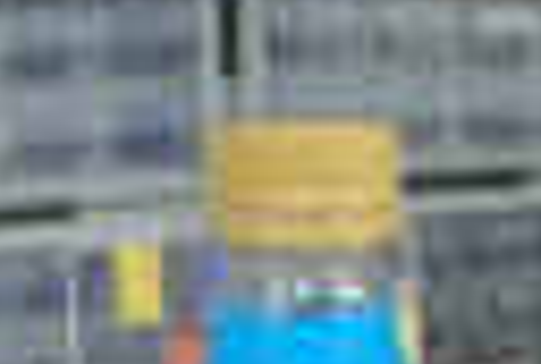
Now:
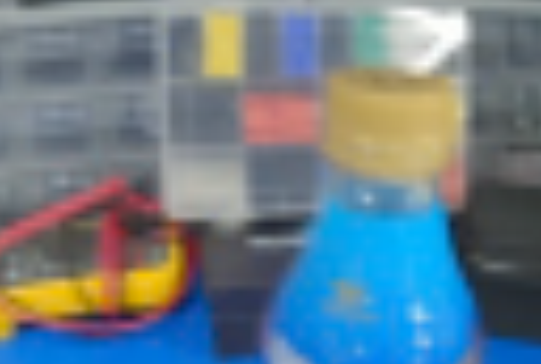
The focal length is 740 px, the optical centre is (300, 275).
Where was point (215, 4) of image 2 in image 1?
[129, 233]
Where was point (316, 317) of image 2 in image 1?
moved
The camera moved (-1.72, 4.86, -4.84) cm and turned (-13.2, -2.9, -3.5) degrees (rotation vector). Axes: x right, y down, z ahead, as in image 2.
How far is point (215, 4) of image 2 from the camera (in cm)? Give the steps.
In image 1: (129, 233)
Lens distortion: too large to triangulate
Estimated depth: about 43.4 cm
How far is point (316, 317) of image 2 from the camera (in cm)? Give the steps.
In image 1: it moved, so can't triangulate
Estimated depth: about 16.5 cm
